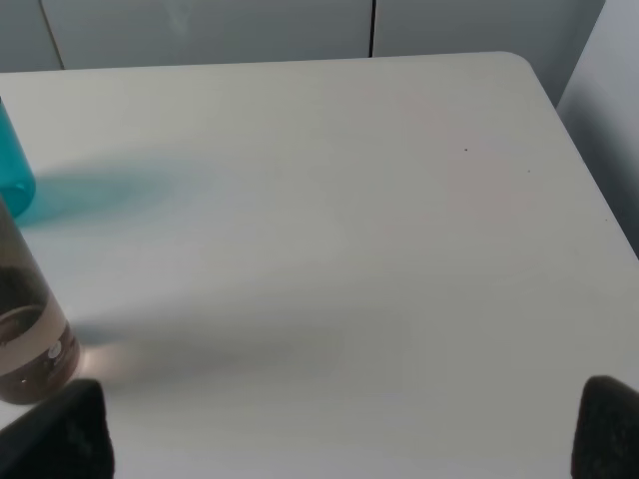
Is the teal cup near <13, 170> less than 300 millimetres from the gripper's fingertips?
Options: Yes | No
No
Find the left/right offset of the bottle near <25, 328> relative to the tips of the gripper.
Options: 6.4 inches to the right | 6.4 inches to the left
6.4 inches to the left
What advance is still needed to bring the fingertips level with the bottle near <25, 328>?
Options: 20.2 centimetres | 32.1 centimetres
20.2 centimetres
